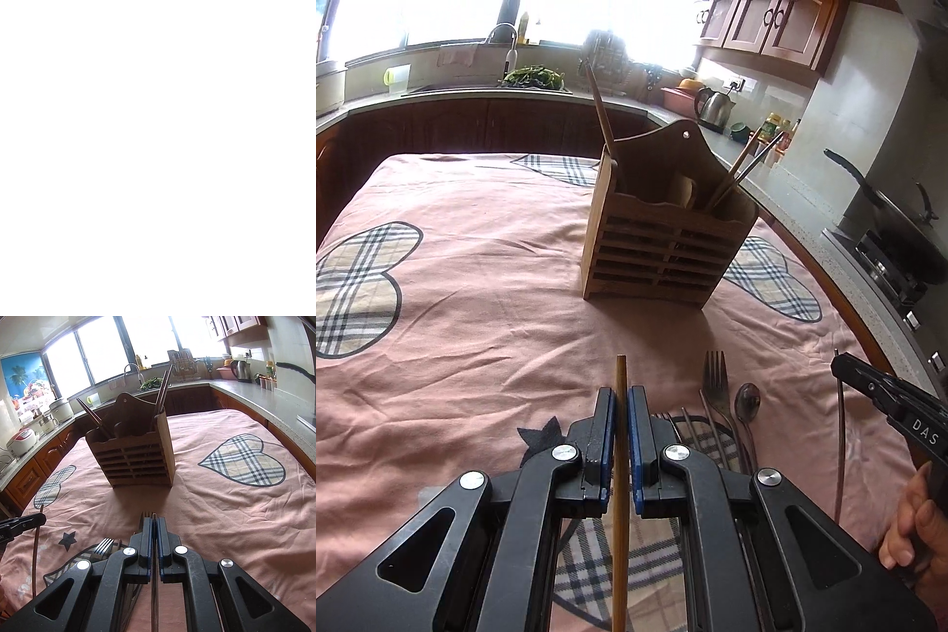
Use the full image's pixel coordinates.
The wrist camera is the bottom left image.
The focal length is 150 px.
Distance of pixel (125, 397) from the lens?
[A] 0.26 m
[B] 0.39 m
A
Which is farther from the spot the photo was taken from, pixel (113, 474) or pixel (61, 569)?
[A] pixel (113, 474)
[B] pixel (61, 569)
A
Depth estimate for pixel (138, 609), please.
[A] 0.06 m
[B] 0.28 m
[C] 0.62 m
[D] 0.13 m
D
What's the range from the camera to pixel (256, 538)?
[A] 0.07 m
[B] 0.35 m
[C] 0.03 m
[D] 0.16 m
D
Compared with pixel (243, 427), is pixel (38, 574) farther from the camera?
[A] No
[B] Yes
A
